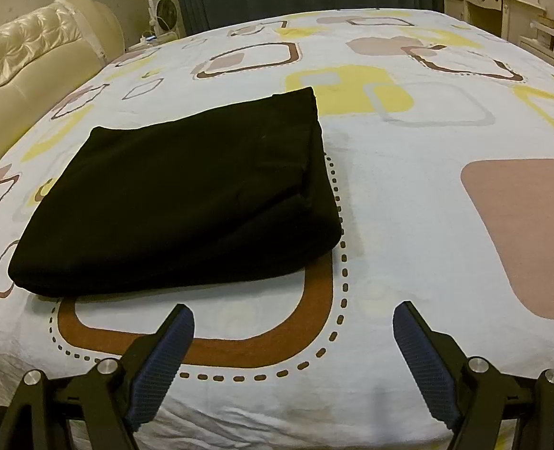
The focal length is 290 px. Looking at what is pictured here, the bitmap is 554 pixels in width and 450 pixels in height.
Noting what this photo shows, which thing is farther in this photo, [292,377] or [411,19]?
[411,19]

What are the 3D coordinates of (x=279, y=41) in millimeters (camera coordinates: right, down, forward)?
(0, -526, 725)

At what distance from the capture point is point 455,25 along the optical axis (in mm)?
809

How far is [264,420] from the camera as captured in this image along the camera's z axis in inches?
5.32

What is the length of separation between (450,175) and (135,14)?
2.84m

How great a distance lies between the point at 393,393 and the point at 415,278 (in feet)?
0.26

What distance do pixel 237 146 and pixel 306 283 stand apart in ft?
0.40

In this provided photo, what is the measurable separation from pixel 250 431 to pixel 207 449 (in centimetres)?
3.1

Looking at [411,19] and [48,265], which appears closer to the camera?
[48,265]

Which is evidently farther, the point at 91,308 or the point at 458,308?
the point at 91,308

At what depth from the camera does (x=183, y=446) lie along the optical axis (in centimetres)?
13.2

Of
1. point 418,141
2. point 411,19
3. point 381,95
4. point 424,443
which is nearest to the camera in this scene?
point 424,443

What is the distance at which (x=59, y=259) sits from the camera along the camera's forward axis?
191 millimetres

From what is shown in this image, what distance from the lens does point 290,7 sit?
226.3 centimetres

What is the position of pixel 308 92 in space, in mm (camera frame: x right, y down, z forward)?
(29, -129, 264)

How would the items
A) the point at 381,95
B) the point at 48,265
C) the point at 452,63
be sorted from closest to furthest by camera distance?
the point at 48,265
the point at 381,95
the point at 452,63

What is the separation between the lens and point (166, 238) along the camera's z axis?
0.598 ft

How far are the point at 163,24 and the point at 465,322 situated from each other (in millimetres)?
2920

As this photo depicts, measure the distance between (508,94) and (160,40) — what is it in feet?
6.84

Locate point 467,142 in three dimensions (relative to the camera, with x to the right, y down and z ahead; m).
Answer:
(0.211, -0.094, 0.268)

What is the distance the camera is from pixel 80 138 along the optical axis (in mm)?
520

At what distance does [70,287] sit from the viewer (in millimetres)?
201

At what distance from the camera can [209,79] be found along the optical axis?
557mm
